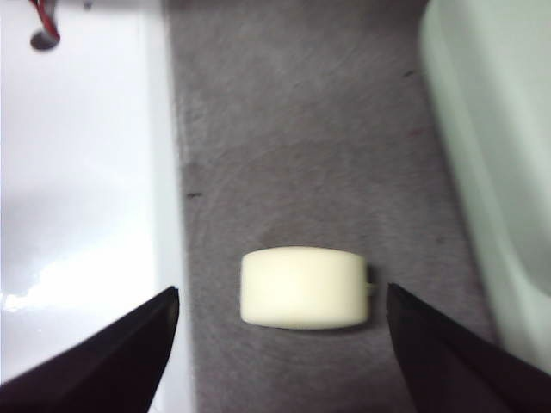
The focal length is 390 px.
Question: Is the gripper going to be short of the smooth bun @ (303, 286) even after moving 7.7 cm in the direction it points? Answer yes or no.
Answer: No.

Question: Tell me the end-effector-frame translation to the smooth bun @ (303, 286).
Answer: Right 0.8 cm, then down 2.2 cm, then forward 4.1 cm.

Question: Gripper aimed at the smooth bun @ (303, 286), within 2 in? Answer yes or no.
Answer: Yes.

